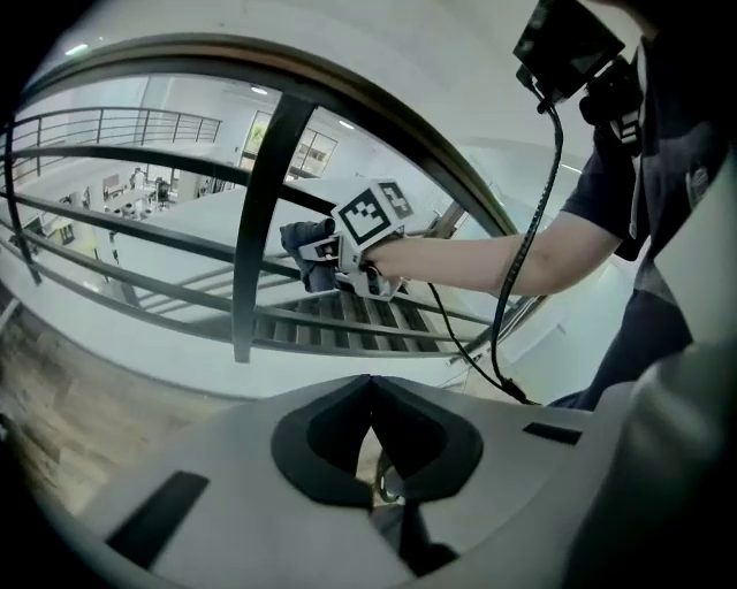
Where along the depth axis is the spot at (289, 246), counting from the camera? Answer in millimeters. 302 millimeters.
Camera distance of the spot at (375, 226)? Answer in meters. 0.200 meters.
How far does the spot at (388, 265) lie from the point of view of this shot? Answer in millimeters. 235 millimeters.
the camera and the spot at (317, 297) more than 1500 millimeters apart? Yes.
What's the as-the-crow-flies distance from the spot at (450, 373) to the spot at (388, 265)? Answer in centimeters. 132.7 centimeters.
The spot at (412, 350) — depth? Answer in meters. 1.573 meters.
